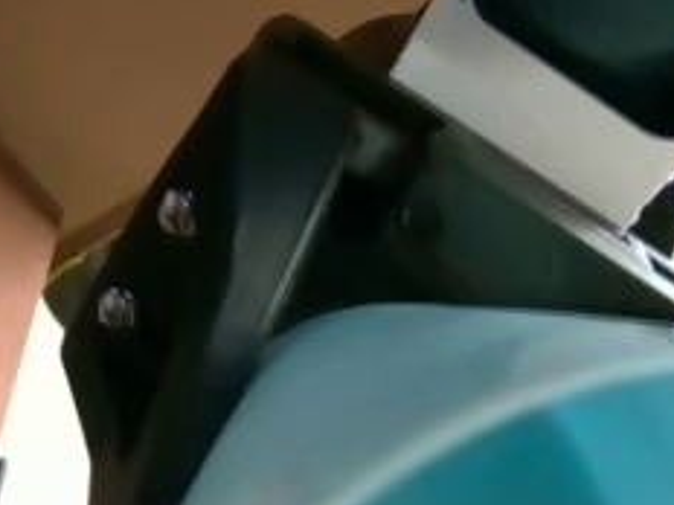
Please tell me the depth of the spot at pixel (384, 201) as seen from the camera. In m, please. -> It's 0.158 meters away.
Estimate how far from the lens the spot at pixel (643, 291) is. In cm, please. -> 15.6 centimeters.
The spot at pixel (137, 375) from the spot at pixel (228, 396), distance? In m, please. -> Somewhere around 0.019 meters.
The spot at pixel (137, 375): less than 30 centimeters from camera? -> Yes
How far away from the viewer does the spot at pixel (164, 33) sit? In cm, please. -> Close to 80.9 centimeters.
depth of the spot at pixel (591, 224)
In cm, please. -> Its depth is about 16.5 centimeters.
